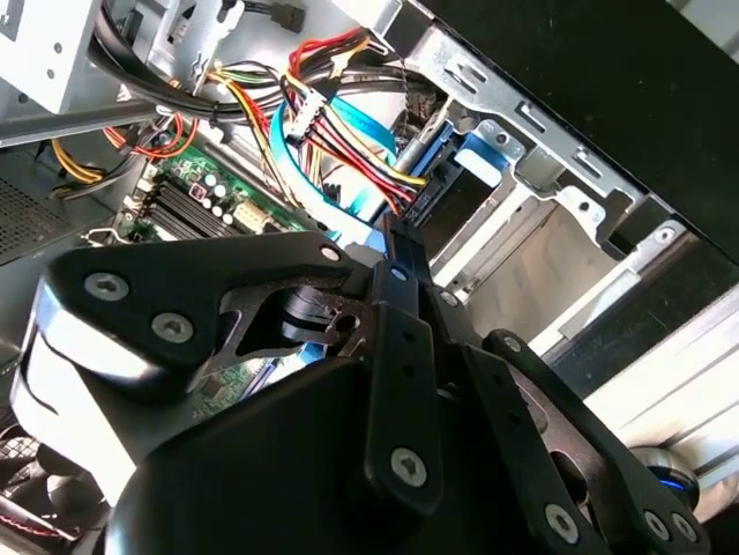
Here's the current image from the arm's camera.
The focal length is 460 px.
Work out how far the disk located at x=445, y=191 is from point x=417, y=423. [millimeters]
106 millimeters

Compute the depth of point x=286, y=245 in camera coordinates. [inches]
4.2 inches

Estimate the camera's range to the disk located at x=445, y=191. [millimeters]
163 millimeters

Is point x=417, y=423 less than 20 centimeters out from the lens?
yep

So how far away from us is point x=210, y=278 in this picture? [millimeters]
86 millimeters

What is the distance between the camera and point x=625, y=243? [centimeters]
14.4 centimeters

